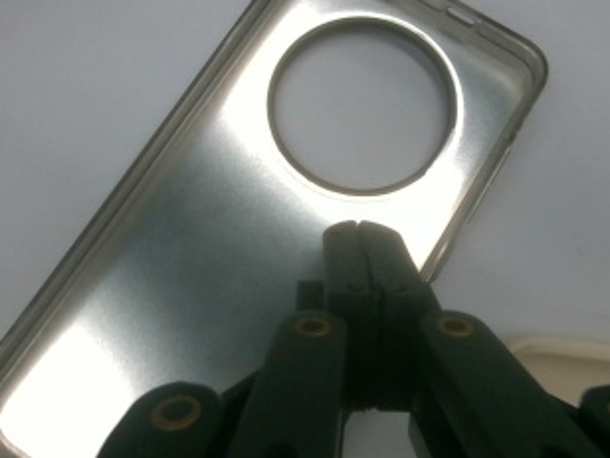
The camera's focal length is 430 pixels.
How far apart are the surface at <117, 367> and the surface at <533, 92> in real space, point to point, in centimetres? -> Approximately 13.3 centimetres.
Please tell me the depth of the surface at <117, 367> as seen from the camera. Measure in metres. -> The surface at <117, 367> sits about 0.095 metres away.
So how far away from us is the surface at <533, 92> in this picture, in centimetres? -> Maybe 12.4 centimetres.
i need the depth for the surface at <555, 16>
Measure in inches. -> Around 5.0 inches.
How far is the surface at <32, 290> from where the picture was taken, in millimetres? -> Roughly 119 millimetres from the viewpoint.
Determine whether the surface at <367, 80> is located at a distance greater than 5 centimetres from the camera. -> yes
